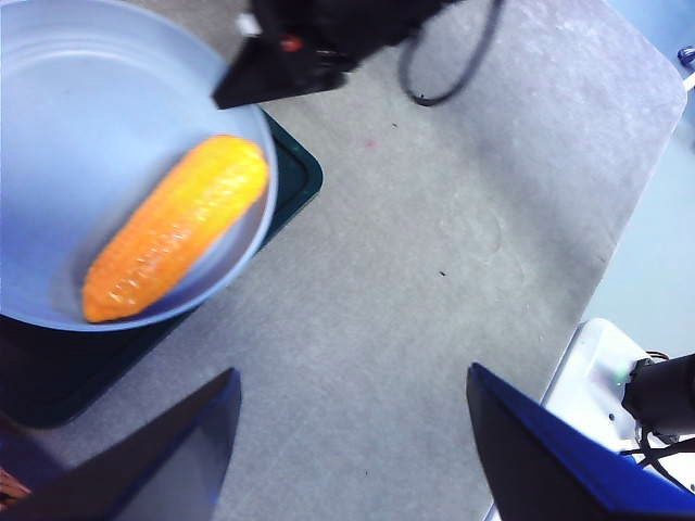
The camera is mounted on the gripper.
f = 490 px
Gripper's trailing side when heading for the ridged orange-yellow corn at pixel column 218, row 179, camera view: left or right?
right
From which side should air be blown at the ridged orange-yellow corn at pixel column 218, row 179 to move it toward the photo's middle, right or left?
left
